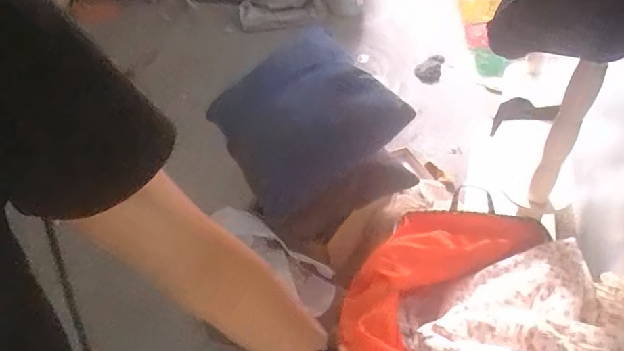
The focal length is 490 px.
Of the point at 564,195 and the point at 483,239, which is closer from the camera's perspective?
the point at 483,239

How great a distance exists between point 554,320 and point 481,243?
0.29 meters

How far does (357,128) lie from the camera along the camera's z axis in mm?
1461

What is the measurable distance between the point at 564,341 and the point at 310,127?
904 mm

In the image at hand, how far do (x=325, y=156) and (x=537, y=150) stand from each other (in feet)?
2.32

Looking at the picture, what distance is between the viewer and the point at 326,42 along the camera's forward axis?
160.8cm

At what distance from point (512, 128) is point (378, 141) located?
1.688 feet

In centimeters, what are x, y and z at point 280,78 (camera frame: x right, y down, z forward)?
(-10.6, -32.7, 162.0)

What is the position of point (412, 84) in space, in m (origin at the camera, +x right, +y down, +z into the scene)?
(0.481, -0.439, 2.337)

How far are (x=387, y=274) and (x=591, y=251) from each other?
596 mm

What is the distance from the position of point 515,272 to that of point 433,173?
0.67 metres

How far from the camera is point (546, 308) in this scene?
1.15m

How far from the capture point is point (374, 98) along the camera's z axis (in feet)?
4.61

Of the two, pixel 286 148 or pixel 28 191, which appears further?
pixel 286 148

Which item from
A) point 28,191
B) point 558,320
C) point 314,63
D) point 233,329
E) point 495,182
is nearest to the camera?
point 28,191

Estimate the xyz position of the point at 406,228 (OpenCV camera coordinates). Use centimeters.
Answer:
(27.1, 15.1, 140.5)

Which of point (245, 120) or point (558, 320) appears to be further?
point (245, 120)

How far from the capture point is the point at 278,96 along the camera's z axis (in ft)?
5.32

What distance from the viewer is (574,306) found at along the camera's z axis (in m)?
1.14

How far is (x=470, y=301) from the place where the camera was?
4.062 ft

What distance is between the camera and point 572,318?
110.8 cm

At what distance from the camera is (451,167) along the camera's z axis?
6.697 ft

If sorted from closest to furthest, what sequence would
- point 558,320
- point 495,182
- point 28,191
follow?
point 28,191 < point 558,320 < point 495,182
